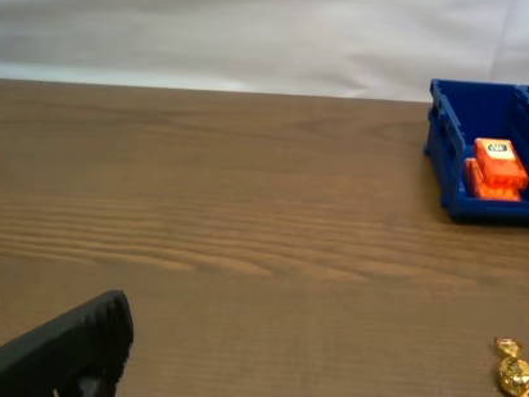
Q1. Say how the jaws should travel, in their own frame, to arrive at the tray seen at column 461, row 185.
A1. Right 0.114 meters, then down 0.104 meters, then forward 0.256 meters.

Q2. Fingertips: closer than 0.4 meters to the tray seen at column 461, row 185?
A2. Yes.

